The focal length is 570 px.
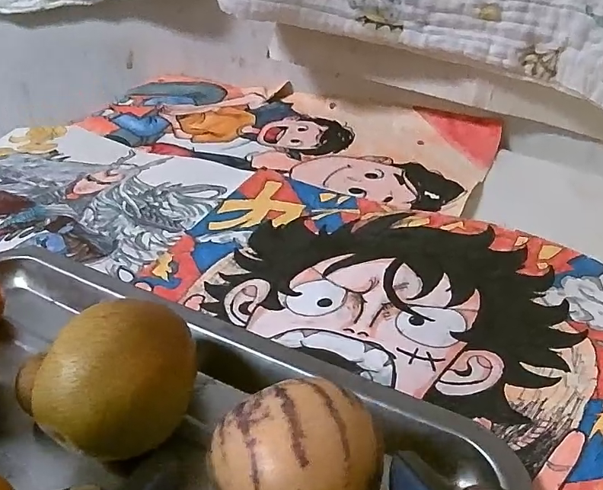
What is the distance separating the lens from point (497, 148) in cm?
44.4

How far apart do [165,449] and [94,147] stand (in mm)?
319

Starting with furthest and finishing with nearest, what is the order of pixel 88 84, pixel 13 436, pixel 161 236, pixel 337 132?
pixel 88 84 > pixel 337 132 > pixel 161 236 > pixel 13 436

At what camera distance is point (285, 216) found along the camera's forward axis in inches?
13.77

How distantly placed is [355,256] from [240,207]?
0.284 feet

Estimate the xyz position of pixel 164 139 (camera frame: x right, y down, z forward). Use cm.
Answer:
(-11.5, -9.1, 47.0)

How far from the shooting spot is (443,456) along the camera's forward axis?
0.615 feet

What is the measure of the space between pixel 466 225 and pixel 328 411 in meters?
0.208

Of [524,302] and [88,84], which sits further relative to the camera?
[88,84]

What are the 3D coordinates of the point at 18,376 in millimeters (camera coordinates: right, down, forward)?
(-114, 50, 204)

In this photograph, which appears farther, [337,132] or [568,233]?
[337,132]

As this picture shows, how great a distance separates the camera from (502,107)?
1.415 ft

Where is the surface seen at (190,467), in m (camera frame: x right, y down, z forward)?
(-0.040, 0.080, 0.193)

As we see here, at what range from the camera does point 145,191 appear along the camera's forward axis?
0.380m

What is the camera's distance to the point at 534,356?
0.797ft

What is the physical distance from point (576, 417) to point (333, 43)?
1.205 feet

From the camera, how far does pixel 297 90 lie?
533mm

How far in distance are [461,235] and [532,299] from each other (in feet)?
0.207

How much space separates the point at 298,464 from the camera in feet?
0.468

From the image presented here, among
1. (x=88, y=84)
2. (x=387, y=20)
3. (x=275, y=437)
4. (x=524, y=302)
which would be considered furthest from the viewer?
(x=88, y=84)

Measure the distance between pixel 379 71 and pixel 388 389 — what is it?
32.9 centimetres

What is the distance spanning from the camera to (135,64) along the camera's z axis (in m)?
0.610

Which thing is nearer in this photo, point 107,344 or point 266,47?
point 107,344
